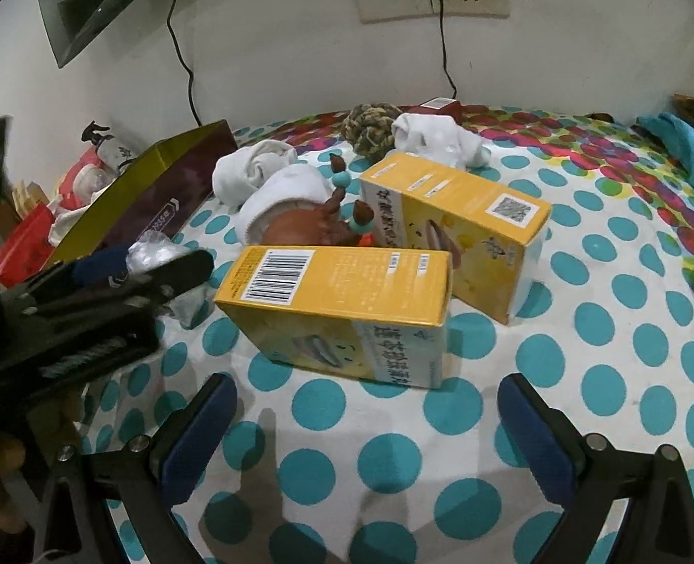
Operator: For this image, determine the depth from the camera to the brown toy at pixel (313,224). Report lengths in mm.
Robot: 154mm
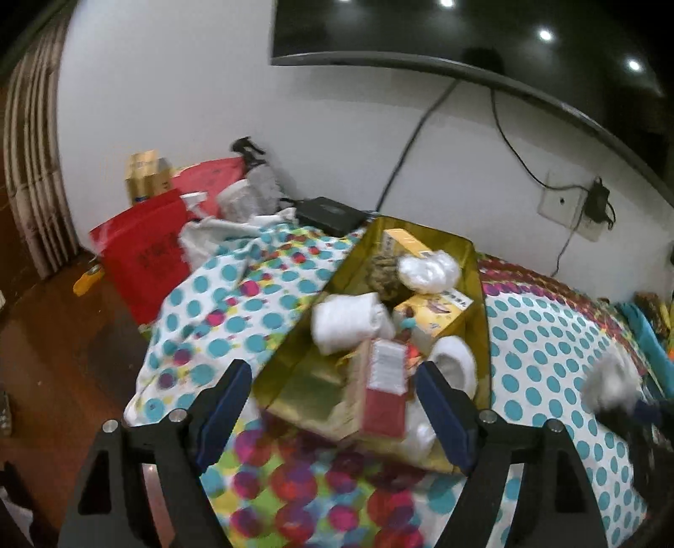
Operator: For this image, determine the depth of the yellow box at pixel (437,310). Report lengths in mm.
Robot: 243mm
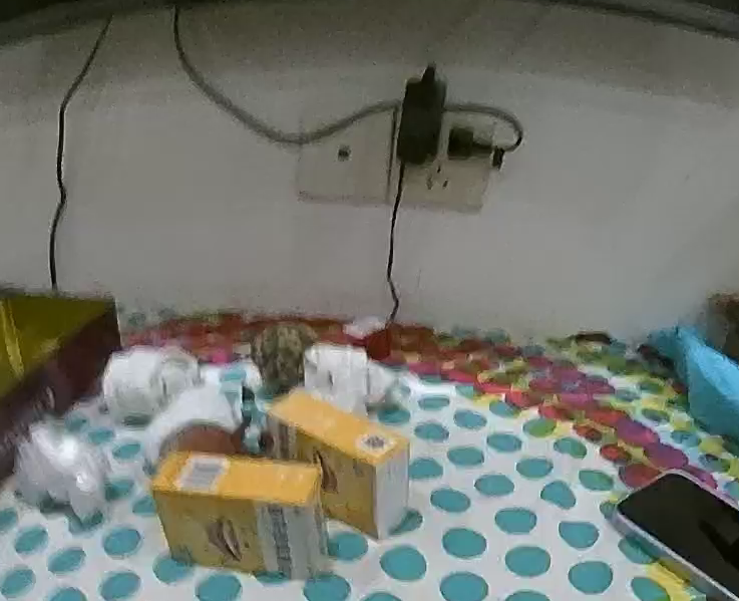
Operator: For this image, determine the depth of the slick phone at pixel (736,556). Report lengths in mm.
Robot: 273mm
